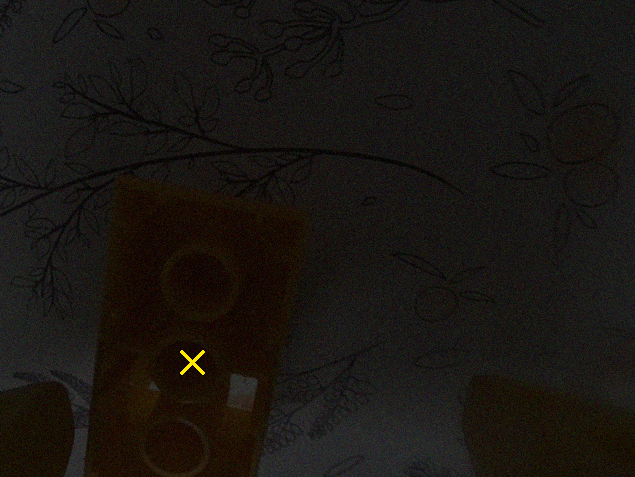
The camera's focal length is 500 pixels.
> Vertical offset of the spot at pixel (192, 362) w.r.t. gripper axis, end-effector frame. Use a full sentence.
Seen from the wrist camera, the spot at pixel (192, 362) sits off the gripper axis vertically, at 0.7cm up.
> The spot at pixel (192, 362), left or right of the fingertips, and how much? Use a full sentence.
Seen from the wrist camera, the spot at pixel (192, 362) is offset from the fingertips by 1.4cm left.
